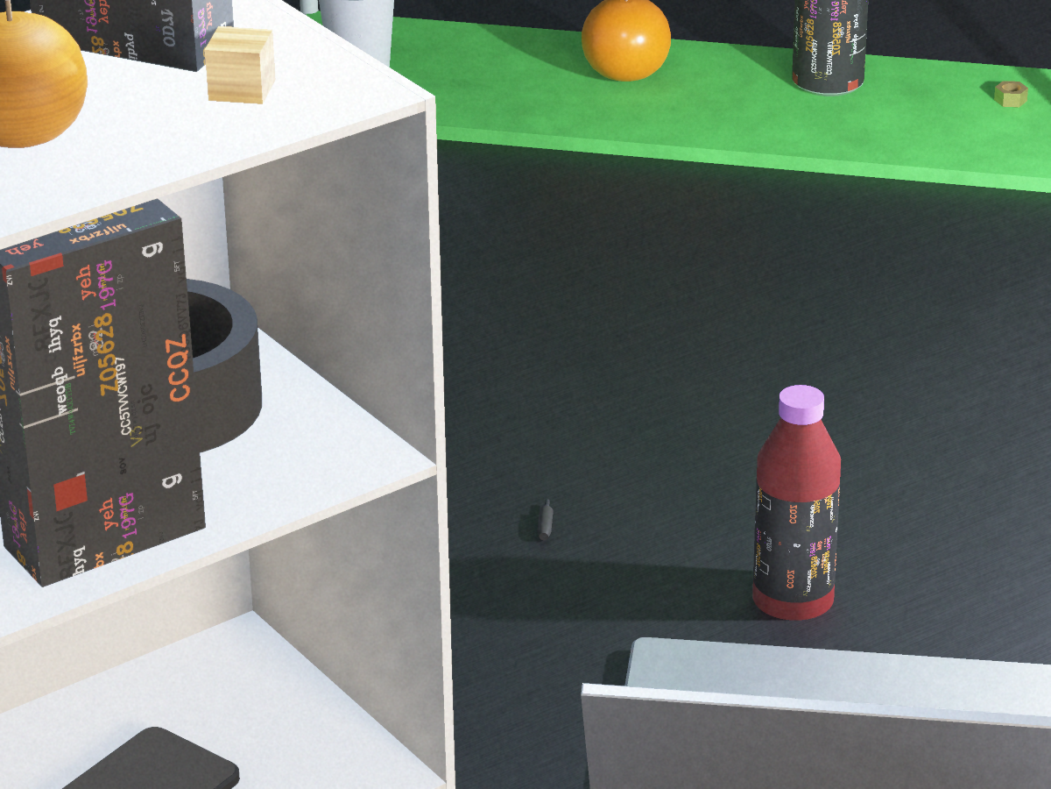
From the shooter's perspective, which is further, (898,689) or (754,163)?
(754,163)

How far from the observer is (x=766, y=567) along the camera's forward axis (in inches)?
83.85

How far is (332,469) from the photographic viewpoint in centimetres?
155.3

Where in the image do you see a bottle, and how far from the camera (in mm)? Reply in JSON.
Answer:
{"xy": [796, 511], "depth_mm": 2094}

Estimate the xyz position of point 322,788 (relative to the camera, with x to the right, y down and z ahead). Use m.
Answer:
(-0.109, 0.212, 1.660)

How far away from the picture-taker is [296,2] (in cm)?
302.9

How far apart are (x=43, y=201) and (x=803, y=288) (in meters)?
1.250

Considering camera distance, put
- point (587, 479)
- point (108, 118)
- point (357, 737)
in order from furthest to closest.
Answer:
point (587, 479)
point (357, 737)
point (108, 118)

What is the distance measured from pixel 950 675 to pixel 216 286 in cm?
68.0

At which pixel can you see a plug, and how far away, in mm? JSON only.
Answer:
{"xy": [545, 521], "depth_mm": 2232}

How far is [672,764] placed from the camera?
5.939 ft

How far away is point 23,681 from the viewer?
1.719 metres

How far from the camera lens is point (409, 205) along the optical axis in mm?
1493

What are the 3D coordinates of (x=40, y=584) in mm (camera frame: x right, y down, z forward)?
(-230, 90, 1466)

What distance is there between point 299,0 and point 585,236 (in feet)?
1.831

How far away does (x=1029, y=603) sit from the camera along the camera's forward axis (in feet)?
7.073

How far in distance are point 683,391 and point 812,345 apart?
0.411 ft

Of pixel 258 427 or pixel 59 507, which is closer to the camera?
pixel 59 507

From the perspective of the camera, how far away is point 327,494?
1534 millimetres
